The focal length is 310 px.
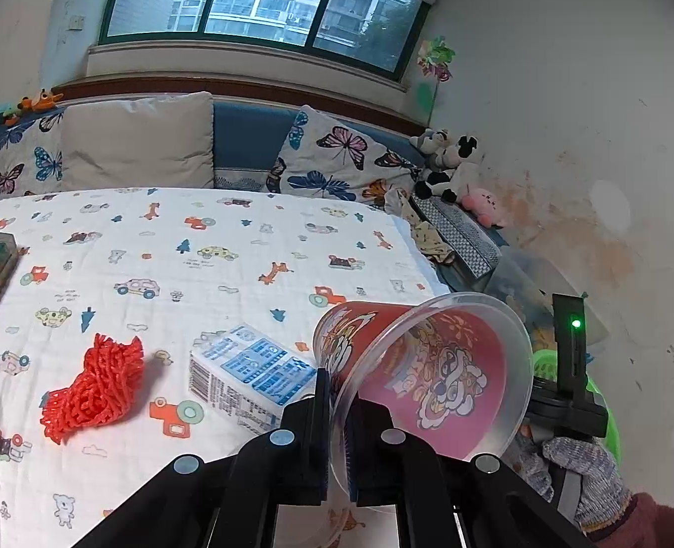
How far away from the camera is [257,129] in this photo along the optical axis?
1.064 meters

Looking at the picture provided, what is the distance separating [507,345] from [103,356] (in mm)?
241

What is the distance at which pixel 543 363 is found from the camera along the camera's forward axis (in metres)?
0.401

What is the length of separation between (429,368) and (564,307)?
5.70 inches

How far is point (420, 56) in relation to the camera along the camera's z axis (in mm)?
1192

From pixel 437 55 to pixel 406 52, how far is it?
2.465 feet

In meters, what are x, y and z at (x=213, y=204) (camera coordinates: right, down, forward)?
(-0.193, -0.112, 0.449)

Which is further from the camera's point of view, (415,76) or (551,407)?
(415,76)

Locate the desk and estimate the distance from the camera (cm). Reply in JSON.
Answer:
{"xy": [213, 271], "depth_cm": 33.2}

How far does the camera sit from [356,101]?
5.176 ft

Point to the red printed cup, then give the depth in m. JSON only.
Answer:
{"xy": [412, 371], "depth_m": 0.141}

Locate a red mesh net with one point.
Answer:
[93, 386]

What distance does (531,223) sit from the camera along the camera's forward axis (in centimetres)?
104.3

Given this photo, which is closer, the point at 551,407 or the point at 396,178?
the point at 551,407

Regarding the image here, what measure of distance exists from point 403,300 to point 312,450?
1.119ft

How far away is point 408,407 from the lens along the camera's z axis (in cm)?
13.6

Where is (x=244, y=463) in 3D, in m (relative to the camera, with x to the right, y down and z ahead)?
(-0.022, 0.045, 0.062)

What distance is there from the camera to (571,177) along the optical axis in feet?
2.819

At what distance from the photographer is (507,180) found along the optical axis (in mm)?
1147

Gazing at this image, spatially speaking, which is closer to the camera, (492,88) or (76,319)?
(76,319)
